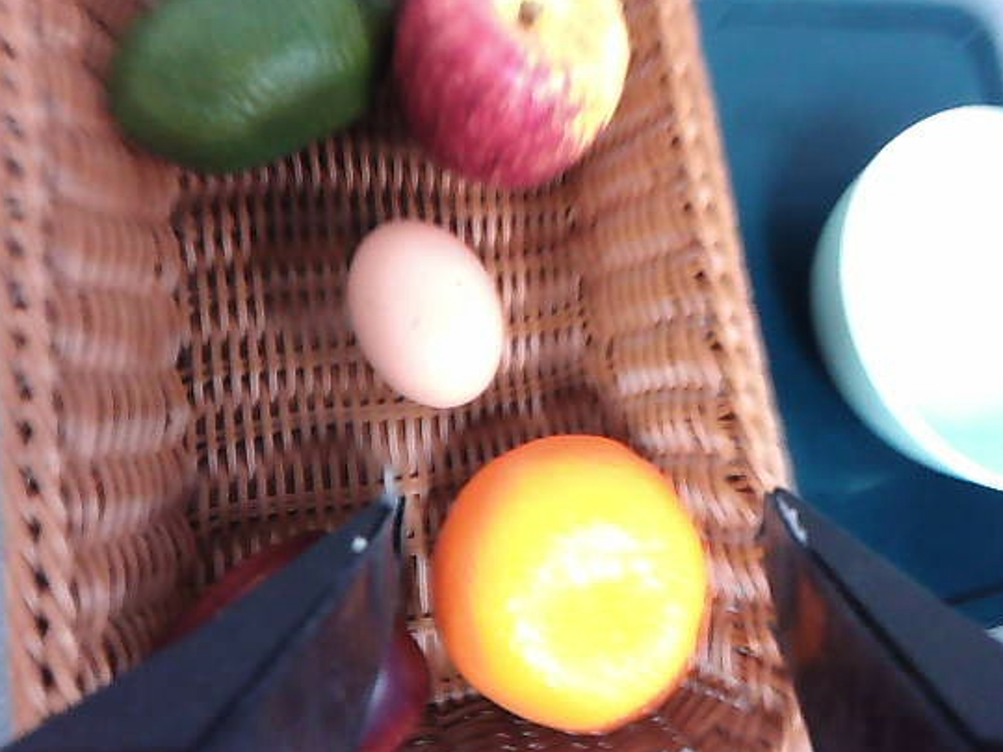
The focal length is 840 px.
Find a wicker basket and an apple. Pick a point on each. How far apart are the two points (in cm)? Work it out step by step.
Wicker basket: pixel (194, 413), depth ≈ 25.3 cm
Apple: pixel (513, 45), depth ≈ 23.4 cm
Gap in the image plane ≈ 14.2 cm
Depth gap = 25.3 - 23.4 = 1.9 cm
Total distance = √(gap in the image plane² + depth gap²) = √(14.2² + 1.9²) = 14.3 cm
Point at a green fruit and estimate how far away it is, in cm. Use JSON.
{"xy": [257, 60], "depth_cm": 22.8}
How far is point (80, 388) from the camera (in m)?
0.21
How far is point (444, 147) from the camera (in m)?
0.26
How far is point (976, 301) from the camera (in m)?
0.36
